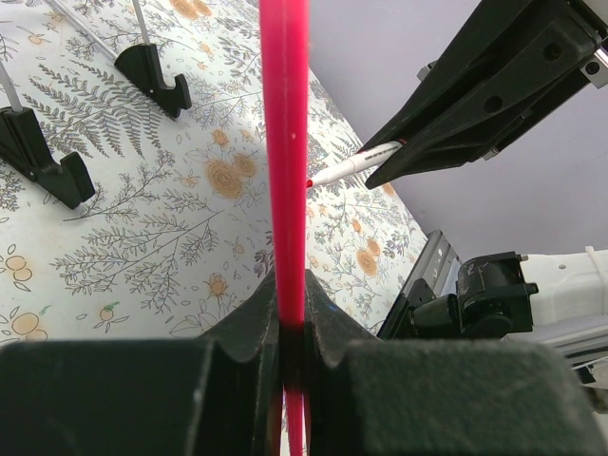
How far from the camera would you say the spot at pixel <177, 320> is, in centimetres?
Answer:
26.6 centimetres
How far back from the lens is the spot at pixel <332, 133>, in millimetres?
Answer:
602 millimetres
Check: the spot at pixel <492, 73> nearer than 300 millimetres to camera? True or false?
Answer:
true
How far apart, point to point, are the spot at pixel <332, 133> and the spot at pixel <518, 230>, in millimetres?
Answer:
374 millimetres
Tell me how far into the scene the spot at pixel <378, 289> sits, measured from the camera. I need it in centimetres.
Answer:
47.6 centimetres
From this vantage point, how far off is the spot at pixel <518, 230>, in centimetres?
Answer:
65.5 centimetres
